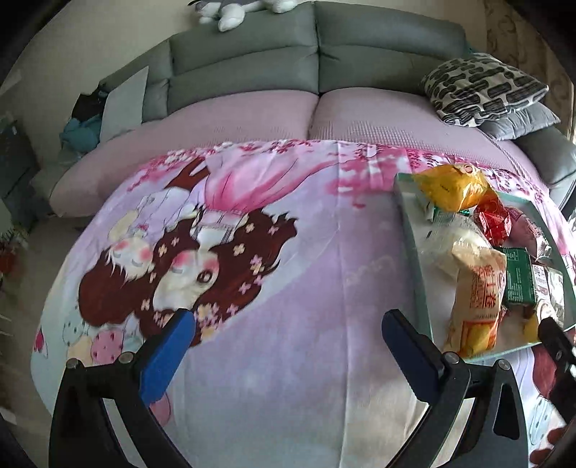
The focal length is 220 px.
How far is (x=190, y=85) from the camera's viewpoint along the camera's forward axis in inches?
31.08

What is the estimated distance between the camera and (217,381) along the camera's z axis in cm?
15.3

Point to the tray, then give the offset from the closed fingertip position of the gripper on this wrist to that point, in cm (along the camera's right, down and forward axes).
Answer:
(407, 216), offset (12.5, -6.7, 7.3)

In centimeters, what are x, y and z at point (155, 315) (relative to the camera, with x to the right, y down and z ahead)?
(-13.9, 7.1, 19.6)

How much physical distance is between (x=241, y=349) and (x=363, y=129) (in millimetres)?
466

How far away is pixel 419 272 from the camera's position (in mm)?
166

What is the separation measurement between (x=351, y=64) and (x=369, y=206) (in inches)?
31.91

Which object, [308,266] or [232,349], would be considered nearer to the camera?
[232,349]

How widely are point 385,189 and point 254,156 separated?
0.218 metres

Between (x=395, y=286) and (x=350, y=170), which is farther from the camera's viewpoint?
(x=350, y=170)

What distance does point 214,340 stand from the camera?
177mm

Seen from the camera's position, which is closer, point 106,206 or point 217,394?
point 217,394

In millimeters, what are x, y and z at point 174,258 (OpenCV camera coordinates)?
(-136, 12, 241)

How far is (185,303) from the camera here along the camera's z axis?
203 millimetres

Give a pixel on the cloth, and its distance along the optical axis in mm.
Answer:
(288,270), 214 mm

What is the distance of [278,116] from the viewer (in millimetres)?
522

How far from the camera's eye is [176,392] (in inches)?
5.71

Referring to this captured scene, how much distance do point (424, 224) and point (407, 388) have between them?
18.0cm

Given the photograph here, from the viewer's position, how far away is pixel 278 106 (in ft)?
1.913
